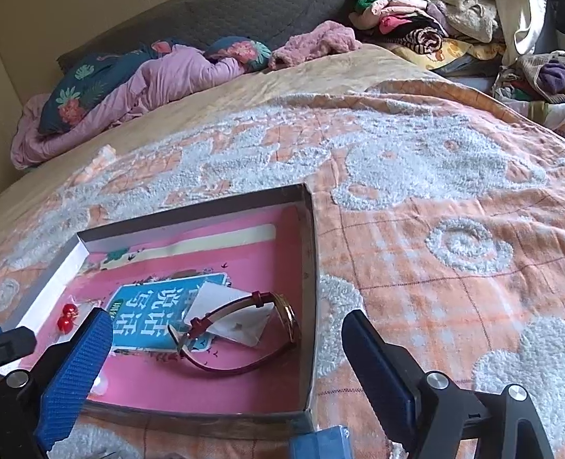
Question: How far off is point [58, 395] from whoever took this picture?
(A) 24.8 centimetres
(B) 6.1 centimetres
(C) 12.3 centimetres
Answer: (B) 6.1 centimetres

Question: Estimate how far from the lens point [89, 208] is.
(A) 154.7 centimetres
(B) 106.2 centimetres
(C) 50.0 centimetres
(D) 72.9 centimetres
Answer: (C) 50.0 centimetres

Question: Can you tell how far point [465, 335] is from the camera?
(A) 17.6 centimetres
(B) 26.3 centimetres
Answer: (A) 17.6 centimetres

